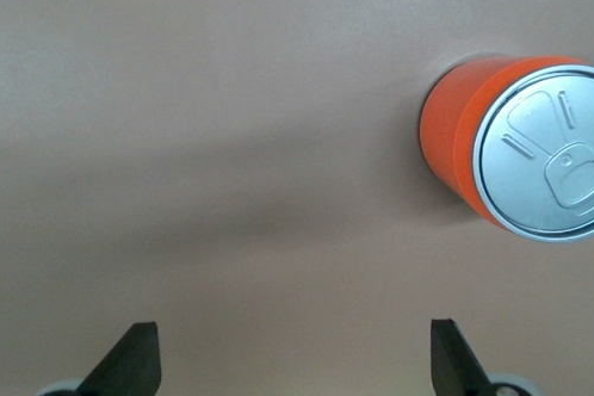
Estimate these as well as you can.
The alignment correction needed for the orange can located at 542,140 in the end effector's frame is 0.207 m to the right and 0.048 m up.
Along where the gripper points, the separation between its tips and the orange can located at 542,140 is 0.255 m.
